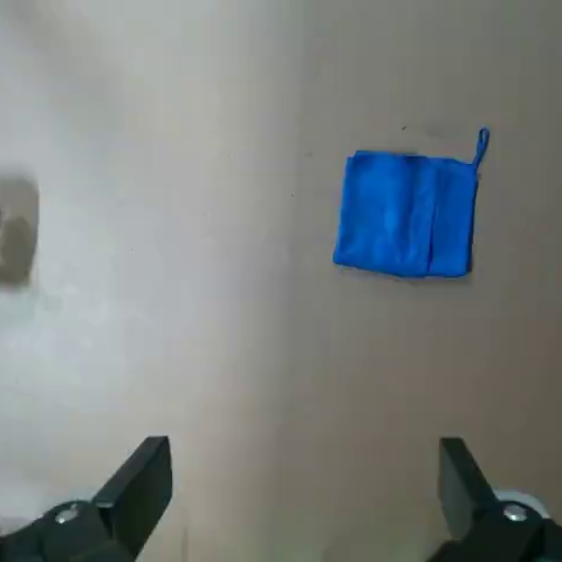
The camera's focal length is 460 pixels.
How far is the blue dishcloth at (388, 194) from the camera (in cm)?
58.6
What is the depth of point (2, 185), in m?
0.592
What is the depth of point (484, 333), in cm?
60.1
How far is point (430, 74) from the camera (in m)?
0.558
